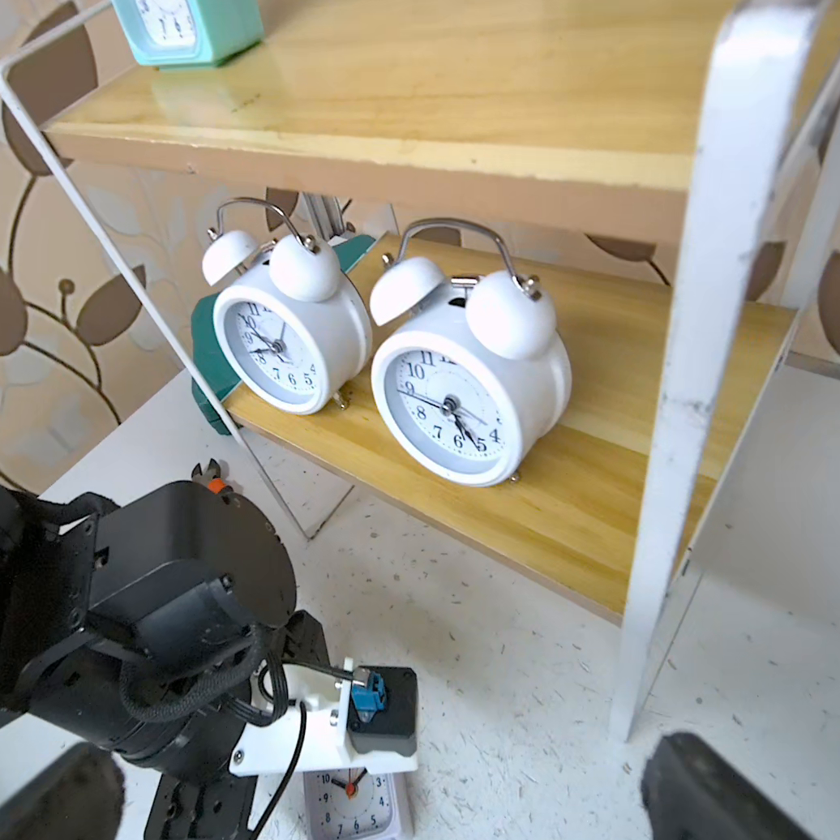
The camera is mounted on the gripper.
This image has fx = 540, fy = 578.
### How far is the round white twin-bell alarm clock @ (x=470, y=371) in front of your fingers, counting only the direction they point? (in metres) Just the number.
0.149

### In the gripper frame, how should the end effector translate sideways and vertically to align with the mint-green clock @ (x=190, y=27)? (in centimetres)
left 7.5, then up 13.7

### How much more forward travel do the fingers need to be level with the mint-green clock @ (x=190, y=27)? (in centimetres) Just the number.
20.3

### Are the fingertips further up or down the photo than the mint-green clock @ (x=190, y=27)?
down

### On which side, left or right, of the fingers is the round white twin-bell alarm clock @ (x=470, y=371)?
right

